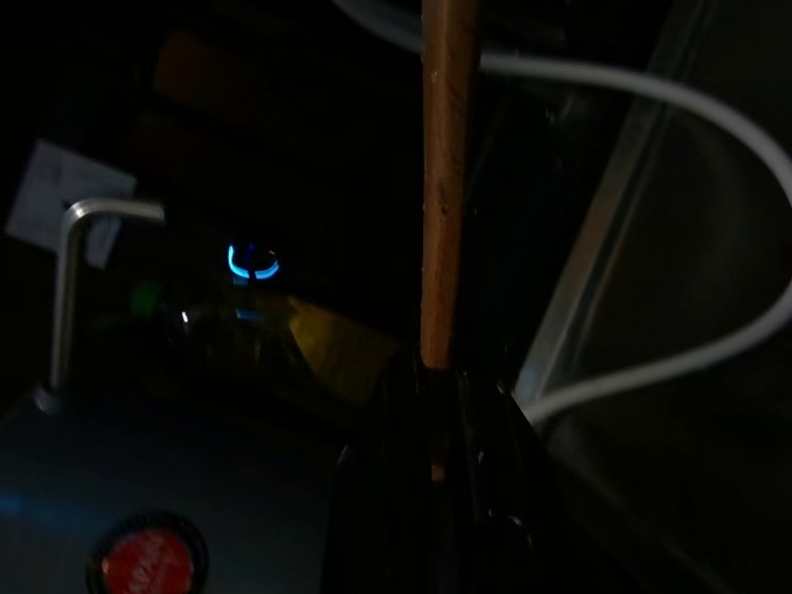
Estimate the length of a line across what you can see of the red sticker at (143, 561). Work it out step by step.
True span ≈ 3.9 cm
Opposite edges: (103, 561), (191, 561)
Apparent span = 191 - 103 = 88 px
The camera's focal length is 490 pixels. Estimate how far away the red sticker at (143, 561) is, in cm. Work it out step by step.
Distance = focal length · true span / apparent span = 490 · 3.9 / 88 = 21.7 cm
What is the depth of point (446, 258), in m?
0.081
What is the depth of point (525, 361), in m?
0.356
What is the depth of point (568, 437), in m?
0.303
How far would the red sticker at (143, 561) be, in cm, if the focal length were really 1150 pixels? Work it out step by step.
Distance = focal length · true span / apparent span = 1150 · 3.9 / 88 = 51.0 cm
